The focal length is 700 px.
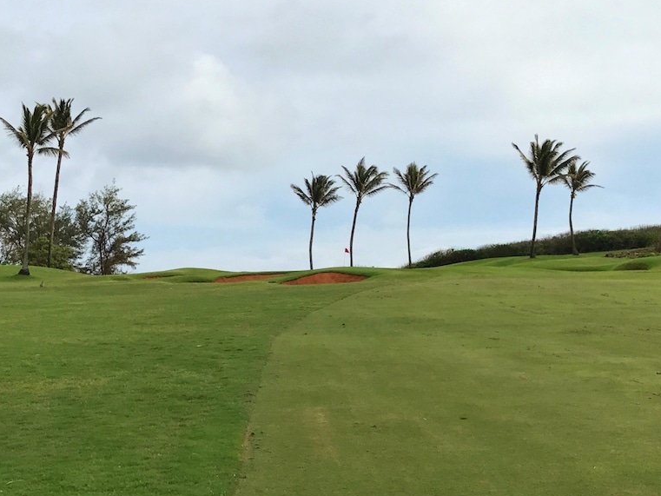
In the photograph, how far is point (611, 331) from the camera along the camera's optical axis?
12.2 meters

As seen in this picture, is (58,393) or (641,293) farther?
(641,293)

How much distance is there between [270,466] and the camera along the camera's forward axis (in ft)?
19.0

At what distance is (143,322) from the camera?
14715 mm

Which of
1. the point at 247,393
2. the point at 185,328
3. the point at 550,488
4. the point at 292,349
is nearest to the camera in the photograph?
the point at 550,488

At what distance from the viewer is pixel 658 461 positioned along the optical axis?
5.68 m

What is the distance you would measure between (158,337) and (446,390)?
6.17 m

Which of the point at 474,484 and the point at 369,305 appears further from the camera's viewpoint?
the point at 369,305

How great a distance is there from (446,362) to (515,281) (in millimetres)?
11421

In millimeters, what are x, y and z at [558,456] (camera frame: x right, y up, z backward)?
(1928, -1760, -5849)

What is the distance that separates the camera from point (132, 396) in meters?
8.25

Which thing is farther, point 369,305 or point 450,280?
point 450,280

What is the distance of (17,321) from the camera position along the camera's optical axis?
15.3 meters

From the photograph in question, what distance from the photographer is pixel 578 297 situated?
1688cm

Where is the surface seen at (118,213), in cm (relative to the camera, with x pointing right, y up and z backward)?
(-2012, 329, -6730)

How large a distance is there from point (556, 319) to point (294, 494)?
9837 mm

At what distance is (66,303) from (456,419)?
49.7 feet

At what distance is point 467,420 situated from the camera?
700cm

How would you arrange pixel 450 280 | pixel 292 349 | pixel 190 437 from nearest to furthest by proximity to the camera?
pixel 190 437
pixel 292 349
pixel 450 280

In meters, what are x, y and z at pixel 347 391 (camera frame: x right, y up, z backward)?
(0.20, -1.72, -8.37)

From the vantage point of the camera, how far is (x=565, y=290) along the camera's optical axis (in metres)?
18.2

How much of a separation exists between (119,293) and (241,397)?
55.0 feet

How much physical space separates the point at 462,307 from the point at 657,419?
871 cm
